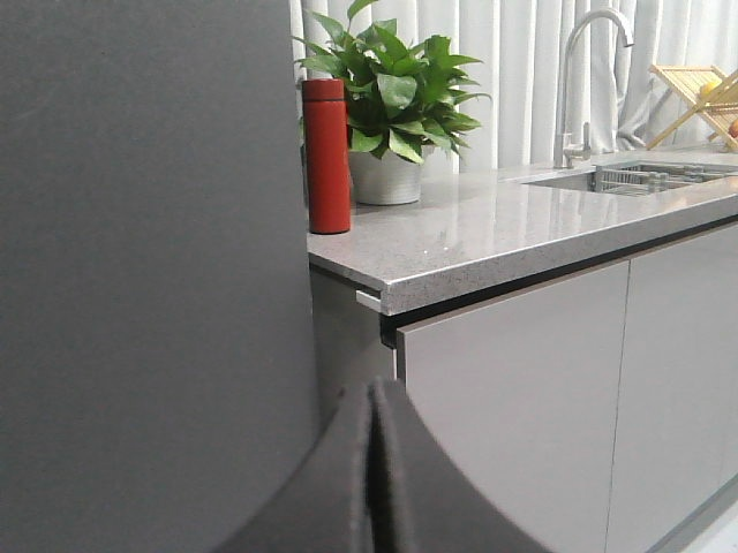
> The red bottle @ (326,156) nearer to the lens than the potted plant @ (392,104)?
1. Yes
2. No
1
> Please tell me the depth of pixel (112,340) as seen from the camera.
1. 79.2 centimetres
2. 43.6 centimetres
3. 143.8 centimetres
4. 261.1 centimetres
2
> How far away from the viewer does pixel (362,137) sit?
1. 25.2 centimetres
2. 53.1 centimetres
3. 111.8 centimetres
3
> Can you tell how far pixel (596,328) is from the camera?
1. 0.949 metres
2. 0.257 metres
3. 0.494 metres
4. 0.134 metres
1
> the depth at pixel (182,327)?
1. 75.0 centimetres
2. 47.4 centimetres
2
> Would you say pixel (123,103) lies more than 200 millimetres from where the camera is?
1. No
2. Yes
2
